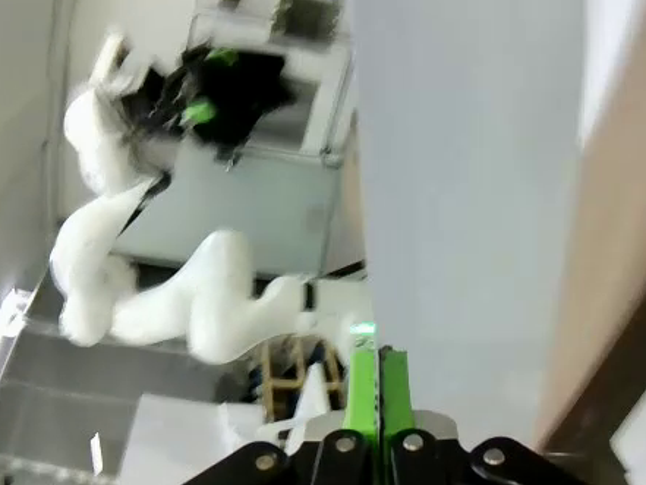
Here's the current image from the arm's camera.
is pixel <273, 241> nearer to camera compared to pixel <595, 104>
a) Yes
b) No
b) No
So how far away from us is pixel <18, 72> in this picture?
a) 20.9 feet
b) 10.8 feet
b) 10.8 feet
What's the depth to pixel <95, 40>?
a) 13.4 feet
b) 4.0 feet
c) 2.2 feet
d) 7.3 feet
a) 13.4 feet
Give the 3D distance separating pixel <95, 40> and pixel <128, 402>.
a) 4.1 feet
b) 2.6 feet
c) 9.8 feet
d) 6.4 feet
c) 9.8 feet
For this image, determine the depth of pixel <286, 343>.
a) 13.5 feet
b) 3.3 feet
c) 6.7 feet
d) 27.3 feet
a) 13.5 feet
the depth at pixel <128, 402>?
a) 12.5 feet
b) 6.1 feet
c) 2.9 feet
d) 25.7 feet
a) 12.5 feet
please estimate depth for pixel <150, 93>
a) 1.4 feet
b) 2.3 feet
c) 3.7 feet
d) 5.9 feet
b) 2.3 feet
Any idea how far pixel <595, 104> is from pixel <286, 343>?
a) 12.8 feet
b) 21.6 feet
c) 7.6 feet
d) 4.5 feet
a) 12.8 feet
